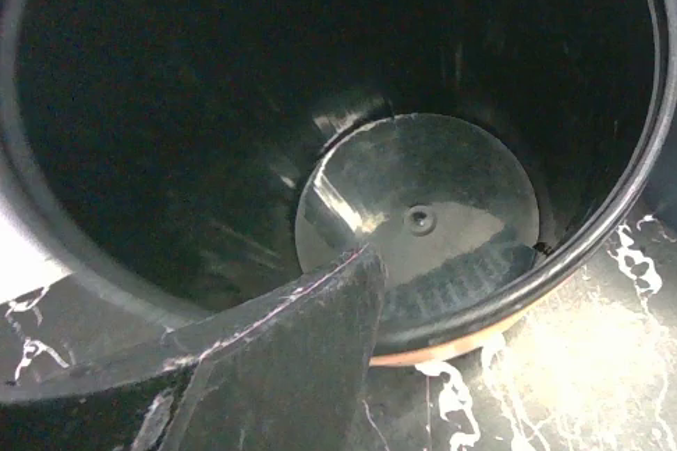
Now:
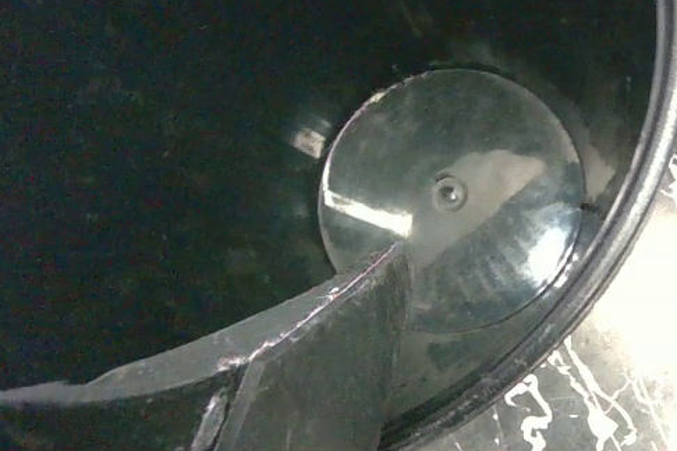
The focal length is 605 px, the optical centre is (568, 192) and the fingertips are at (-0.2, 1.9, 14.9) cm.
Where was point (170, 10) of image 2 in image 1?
[246, 15]
